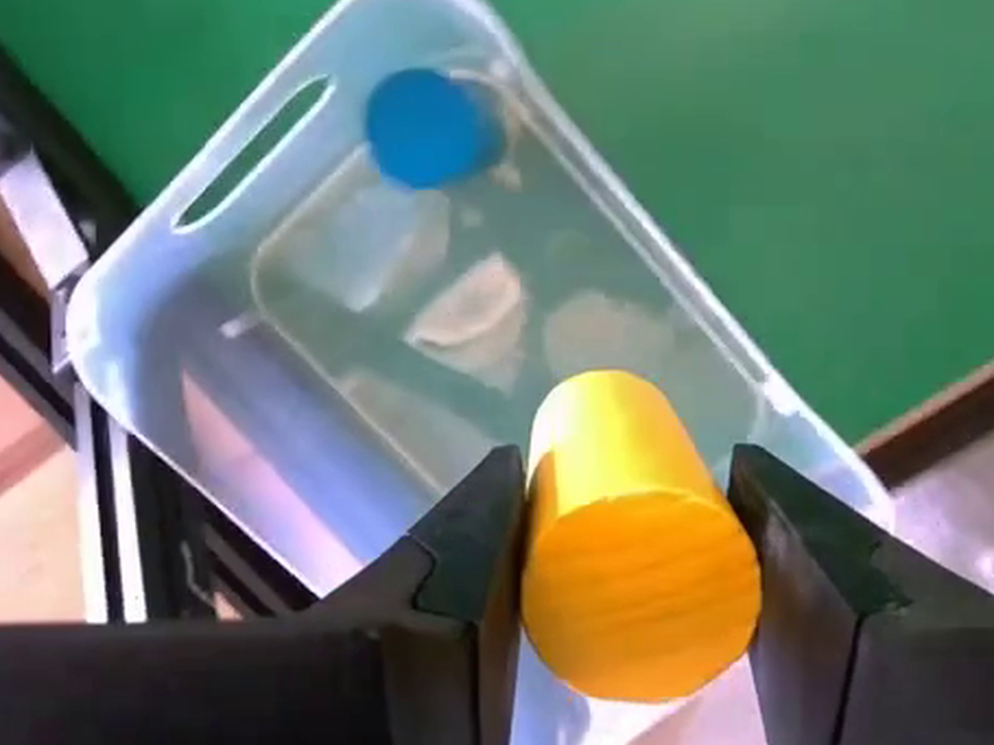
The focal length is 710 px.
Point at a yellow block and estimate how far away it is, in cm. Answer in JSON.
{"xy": [639, 582], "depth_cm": 8.2}
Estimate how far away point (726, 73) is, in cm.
22.9
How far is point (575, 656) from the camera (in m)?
0.084
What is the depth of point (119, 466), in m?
0.176
